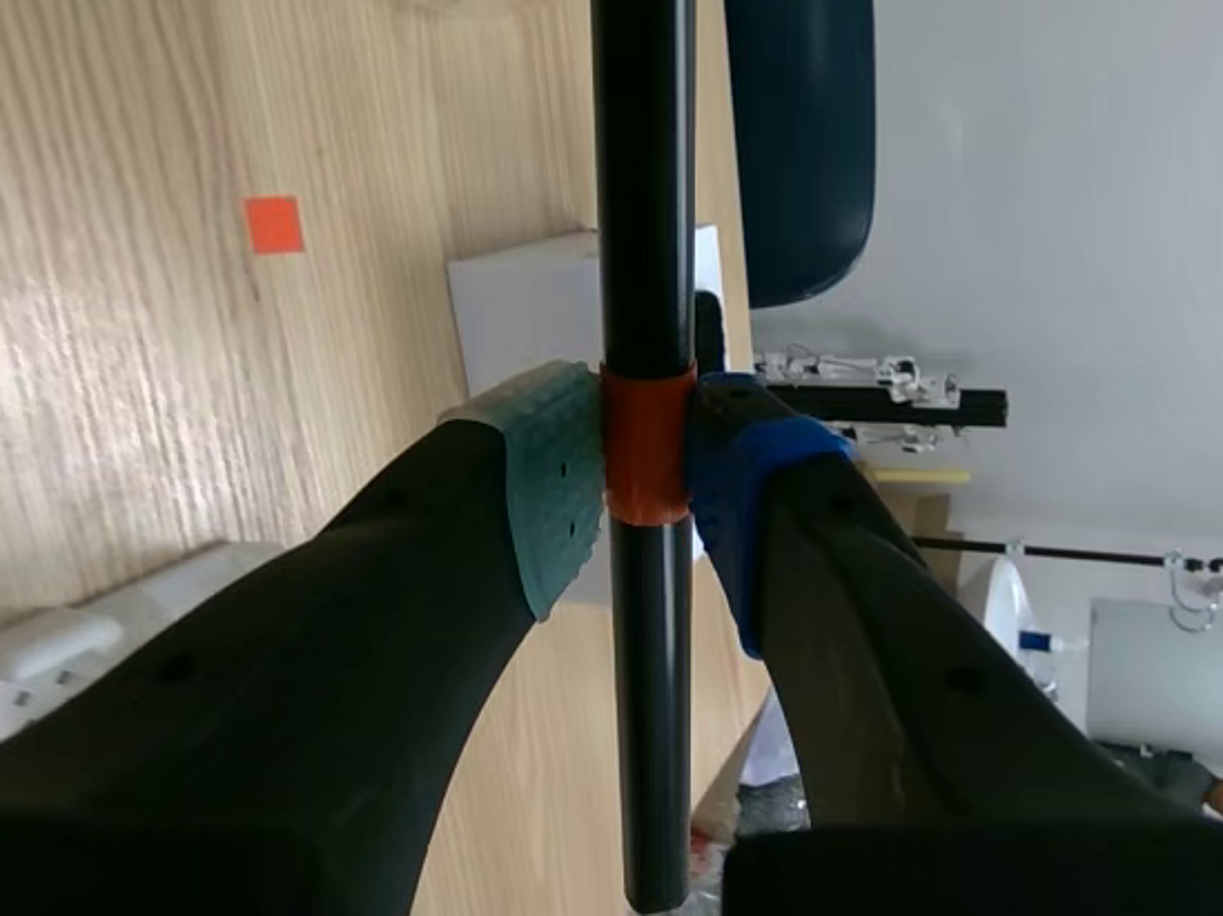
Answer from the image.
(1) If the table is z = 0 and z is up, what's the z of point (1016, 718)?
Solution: 10.1 inches
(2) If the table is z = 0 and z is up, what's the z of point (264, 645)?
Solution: 8.1 inches
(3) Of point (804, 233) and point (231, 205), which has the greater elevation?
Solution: point (804, 233)
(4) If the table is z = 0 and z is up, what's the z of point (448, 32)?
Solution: 0.0 inches
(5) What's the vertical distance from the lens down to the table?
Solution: 10.4 inches
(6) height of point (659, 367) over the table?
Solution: 8.1 inches
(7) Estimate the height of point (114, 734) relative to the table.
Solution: 8.1 inches
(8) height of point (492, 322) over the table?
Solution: 0.9 inches
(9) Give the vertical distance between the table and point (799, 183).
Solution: 1.0 inches
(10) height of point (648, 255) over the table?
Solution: 8.2 inches
